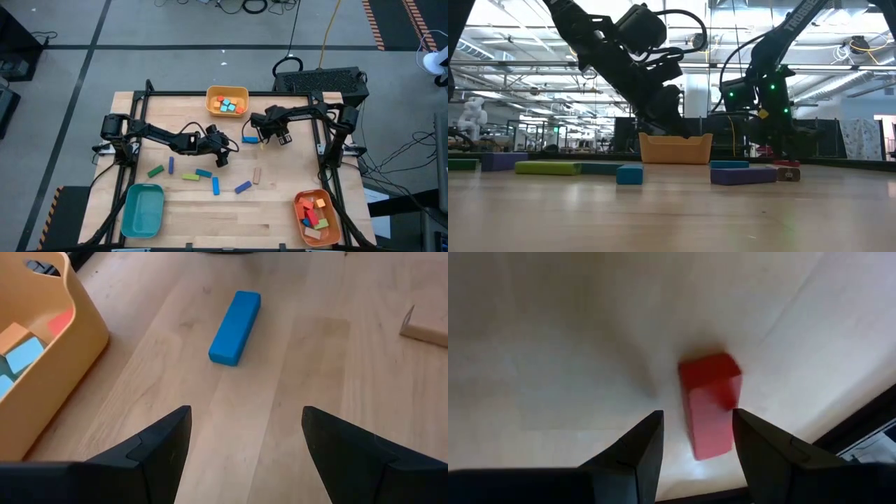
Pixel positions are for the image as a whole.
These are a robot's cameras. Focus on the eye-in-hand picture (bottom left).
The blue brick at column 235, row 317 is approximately 1.0 inches in width.
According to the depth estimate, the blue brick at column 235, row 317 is 8.0 inches from the camera.
